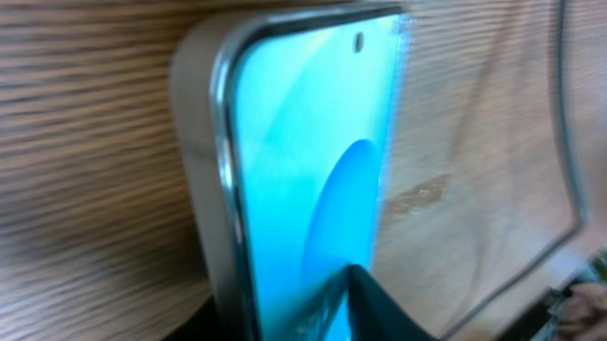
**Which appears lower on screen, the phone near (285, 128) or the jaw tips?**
The jaw tips.

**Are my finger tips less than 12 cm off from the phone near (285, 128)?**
Yes.

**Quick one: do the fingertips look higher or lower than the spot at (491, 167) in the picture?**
Lower.

